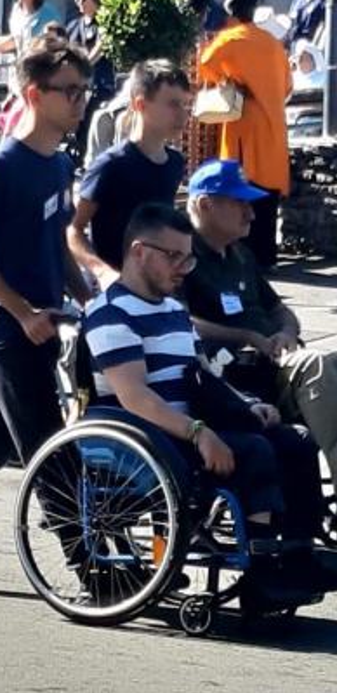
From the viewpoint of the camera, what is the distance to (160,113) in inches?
357

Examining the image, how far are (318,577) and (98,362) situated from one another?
97 centimetres

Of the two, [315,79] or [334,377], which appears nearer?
[334,377]

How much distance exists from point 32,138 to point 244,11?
25.3ft

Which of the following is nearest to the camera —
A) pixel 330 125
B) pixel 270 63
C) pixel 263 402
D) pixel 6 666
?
pixel 6 666

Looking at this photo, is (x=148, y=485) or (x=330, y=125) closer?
(x=148, y=485)

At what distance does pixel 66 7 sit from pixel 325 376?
36261 millimetres

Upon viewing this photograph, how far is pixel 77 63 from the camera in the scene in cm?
814

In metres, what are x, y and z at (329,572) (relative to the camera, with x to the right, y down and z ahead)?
(0.51, 0.72, 7.96)

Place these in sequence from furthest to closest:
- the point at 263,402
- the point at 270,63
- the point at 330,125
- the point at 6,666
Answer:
the point at 330,125
the point at 270,63
the point at 263,402
the point at 6,666

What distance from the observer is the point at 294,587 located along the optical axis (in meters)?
7.79

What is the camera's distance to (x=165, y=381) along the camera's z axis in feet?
26.2

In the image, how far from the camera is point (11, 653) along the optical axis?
293 inches

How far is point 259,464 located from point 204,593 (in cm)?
44

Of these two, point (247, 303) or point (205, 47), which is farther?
point (205, 47)

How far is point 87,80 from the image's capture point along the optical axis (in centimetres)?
830

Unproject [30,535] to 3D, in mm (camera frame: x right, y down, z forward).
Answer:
(-445, 610, 8081)

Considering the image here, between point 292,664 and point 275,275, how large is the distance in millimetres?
10009

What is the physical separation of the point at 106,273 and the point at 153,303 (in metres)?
0.91

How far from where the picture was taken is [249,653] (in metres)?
7.57

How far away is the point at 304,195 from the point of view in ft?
60.2

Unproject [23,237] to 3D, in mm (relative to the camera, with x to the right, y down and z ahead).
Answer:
(-474, -357, 8223)

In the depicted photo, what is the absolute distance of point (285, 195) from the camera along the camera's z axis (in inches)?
659
